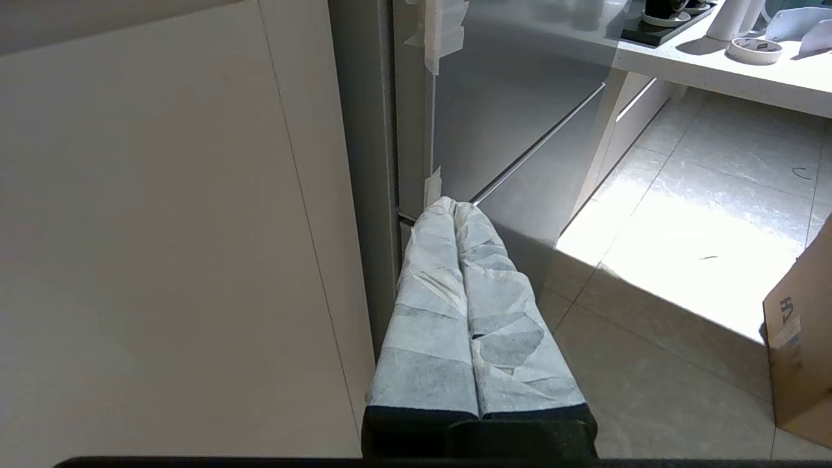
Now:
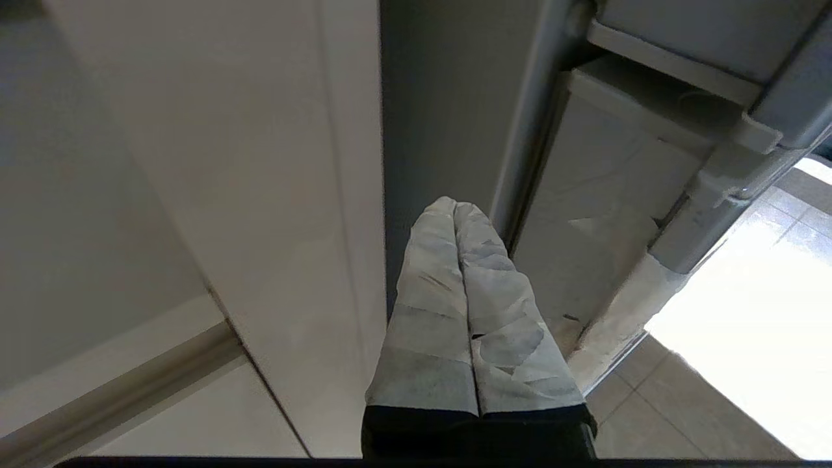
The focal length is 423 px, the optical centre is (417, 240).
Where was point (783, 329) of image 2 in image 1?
[681, 238]
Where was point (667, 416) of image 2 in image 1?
[603, 315]
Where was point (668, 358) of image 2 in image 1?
[596, 273]
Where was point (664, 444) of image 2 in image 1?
[604, 335]
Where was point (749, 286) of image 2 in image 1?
[650, 212]
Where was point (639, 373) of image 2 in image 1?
[575, 287]
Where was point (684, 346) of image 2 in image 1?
[607, 262]
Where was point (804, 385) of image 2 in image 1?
[702, 274]
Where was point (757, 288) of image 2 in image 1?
[657, 213]
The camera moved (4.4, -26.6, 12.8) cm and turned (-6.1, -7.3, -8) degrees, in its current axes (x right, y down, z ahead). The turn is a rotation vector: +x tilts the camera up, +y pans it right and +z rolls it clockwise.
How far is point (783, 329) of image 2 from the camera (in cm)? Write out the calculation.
Match in image 1: (681, 238)
Lens distortion: small
Corrected for the turn = (681, 238) rotated by (6.1, 7.3, 8) degrees = (764, 235)
Shift in y = 235 - 329 = -94 px
Pixels from centre = 235 - 240 = -5 px
Depth = (focal length * move down - pixels from centre * move ahead) / shift = (423 * (-26.6) - (-5) * 12.8) / (-94) = (-11251.8 - (-64)) / (-94) = -11187.8 / (-94) = 119.0 cm
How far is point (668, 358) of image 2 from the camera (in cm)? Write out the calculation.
Match in image 1: (596, 273)
Lens distortion: small
Corrected for the turn = (596, 273) rotated by (6.1, 7.3, 8) degrees = (658, 259)
Shift in y = 259 - 358 = -99 px
Pixels from centre = 259 - 240 = 19 px
Depth = (focal length * move down - pixels from centre * move ahead) / shift = (423 * (-26.6) - 19 * 12.8) / (-99) = (-11251.8 - 243.2) / (-99) = -11495 / (-99) = 116.1 cm
